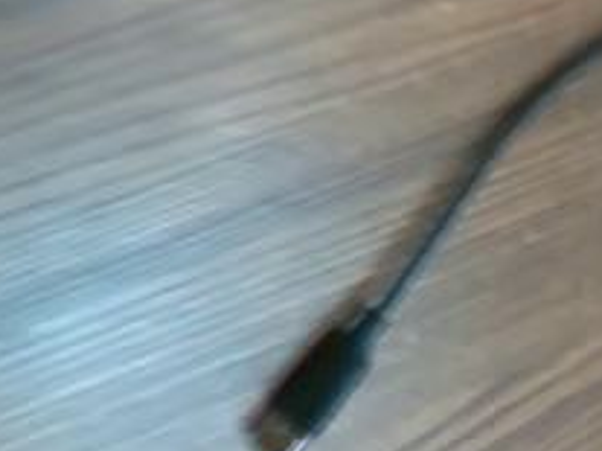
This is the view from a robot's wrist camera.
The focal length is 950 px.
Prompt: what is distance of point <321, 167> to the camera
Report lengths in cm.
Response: 22.4 centimetres

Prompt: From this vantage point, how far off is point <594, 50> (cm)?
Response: 24.0 centimetres

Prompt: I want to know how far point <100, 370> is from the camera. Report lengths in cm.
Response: 22.5 centimetres

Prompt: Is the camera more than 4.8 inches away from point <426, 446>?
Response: yes

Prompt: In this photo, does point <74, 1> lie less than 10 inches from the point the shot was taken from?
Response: yes

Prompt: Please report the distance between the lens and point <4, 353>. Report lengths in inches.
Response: 8.4 inches

